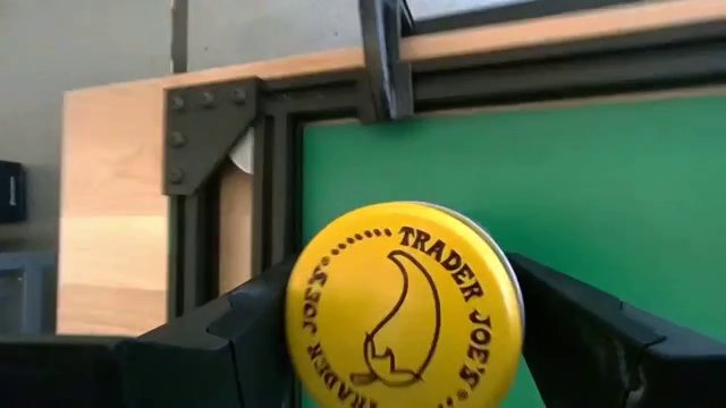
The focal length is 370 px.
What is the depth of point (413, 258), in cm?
6.9
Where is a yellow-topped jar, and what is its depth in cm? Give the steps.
Position in the image: (404, 300)
Endpoints: (286, 304), (523, 304)
Size in the image = 523 − 286 = 237 px
True size ≈ 4.6 cm
Distance from the camera = focal length × true size ÷ size in the image = 370 × 4.6 ÷ 237 = 7.2 cm
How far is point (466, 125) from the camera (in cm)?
17.1
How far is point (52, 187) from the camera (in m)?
1.513
